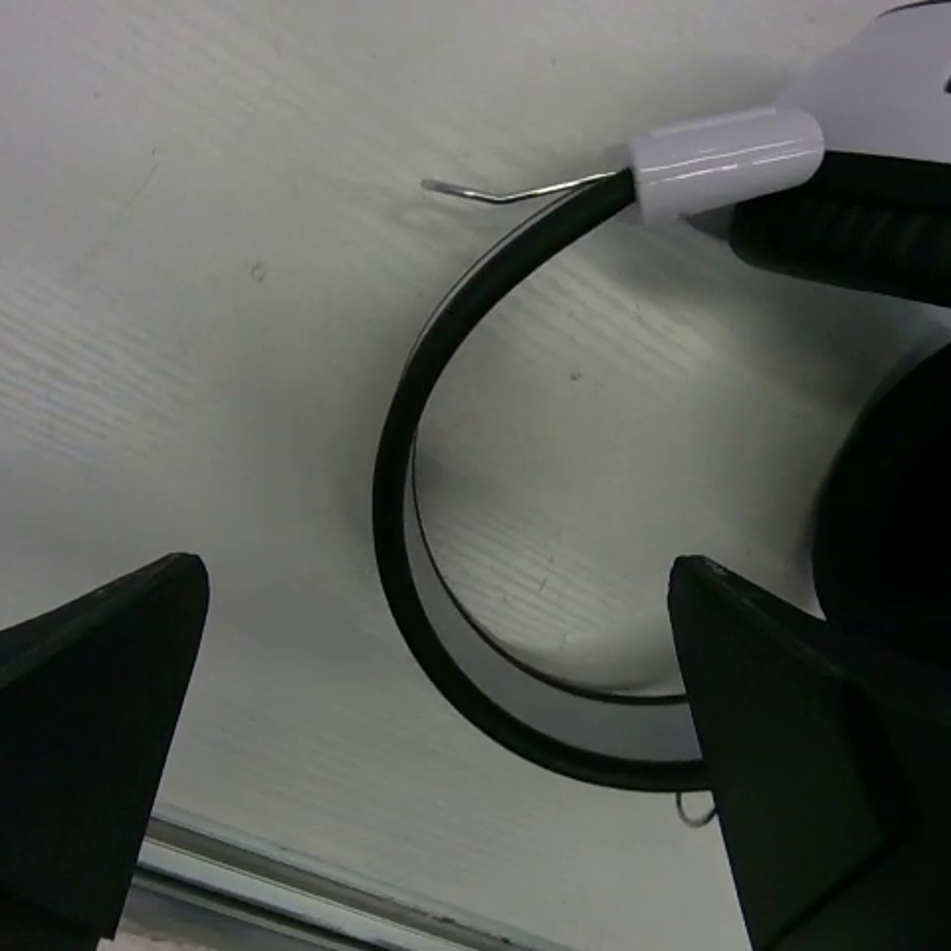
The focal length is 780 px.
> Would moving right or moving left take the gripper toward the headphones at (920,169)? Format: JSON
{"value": "right"}
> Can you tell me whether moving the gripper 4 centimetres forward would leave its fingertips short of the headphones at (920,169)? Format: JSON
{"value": true}
